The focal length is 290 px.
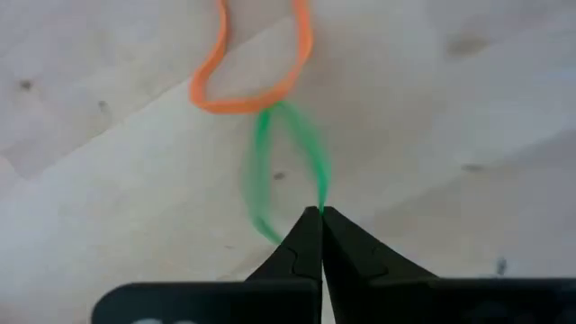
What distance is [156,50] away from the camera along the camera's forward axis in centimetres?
11.2

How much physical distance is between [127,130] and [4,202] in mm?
78

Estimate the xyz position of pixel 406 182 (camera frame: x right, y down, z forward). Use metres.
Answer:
(0.050, 0.007, 0.125)

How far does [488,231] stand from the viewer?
0.131m

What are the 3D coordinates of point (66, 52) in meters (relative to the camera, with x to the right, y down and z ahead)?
(-0.089, -0.045, 0.114)

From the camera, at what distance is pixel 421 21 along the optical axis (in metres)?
0.103

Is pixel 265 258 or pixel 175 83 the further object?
pixel 265 258

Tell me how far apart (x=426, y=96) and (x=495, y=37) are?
0.098ft

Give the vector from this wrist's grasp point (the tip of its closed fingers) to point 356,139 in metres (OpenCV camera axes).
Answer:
(0.017, -0.029, 0.010)

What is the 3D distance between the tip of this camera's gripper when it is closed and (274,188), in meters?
0.027

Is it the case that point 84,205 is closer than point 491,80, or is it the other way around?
point 491,80

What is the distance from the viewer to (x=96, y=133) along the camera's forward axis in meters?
0.125

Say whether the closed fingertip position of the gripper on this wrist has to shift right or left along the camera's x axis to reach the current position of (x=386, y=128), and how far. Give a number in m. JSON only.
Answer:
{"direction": "right", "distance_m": 0.029}

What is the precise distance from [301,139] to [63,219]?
124 mm

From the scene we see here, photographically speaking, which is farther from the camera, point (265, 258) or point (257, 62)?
point (265, 258)

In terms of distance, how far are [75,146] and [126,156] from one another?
2.3 cm

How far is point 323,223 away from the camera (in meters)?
0.091

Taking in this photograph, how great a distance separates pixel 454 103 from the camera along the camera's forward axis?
0.112m

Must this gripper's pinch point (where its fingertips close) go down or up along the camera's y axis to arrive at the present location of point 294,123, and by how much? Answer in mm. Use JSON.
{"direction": "up", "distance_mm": 36}

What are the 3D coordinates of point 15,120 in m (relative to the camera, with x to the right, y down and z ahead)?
(-0.119, -0.019, 0.125)

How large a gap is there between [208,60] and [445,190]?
0.112m

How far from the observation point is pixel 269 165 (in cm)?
12.6

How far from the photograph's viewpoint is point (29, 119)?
12.5 centimetres

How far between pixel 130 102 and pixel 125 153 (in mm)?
23

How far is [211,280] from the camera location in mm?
150
